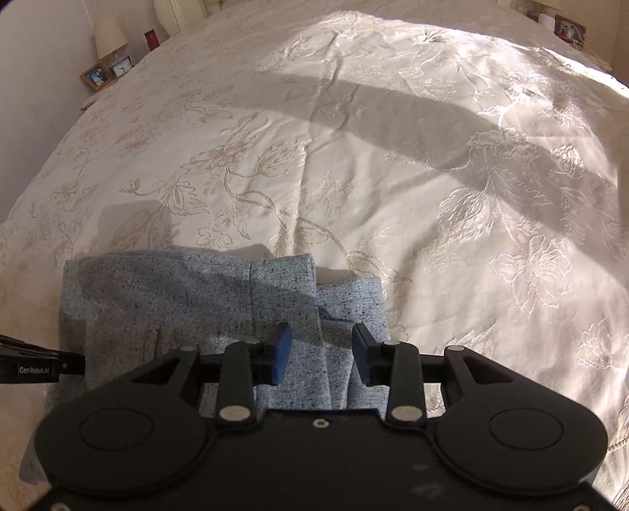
Need depth of the surface at (289,234) from the camera.
Answer: 248 mm.
Looking at this photo, what's the depth of the surface at (451,170)?
Answer: 263 mm.
depth from camera for the surface at (228,245)
Answer: 250 mm.
What's the length of the vector from the surface at (289,234) to the surface at (413,170)?
Answer: 136 mm.
